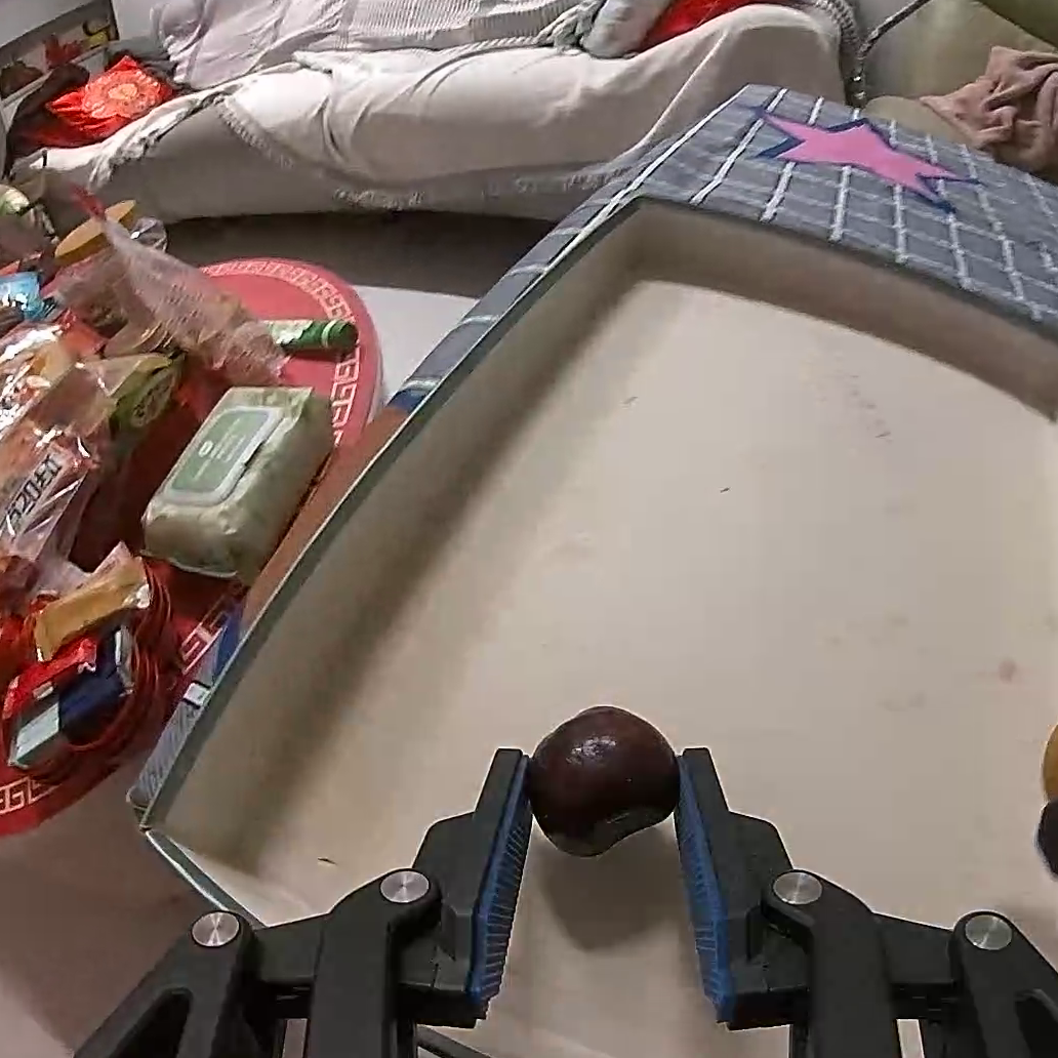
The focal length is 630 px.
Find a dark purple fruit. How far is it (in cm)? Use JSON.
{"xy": [603, 792], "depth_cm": 10.9}
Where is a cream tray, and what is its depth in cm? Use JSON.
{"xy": [803, 244], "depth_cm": 22.8}
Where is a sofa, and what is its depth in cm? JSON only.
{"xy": [495, 80], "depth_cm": 83.1}
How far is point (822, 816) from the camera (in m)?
0.137
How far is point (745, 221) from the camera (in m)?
0.231
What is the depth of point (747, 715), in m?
0.150
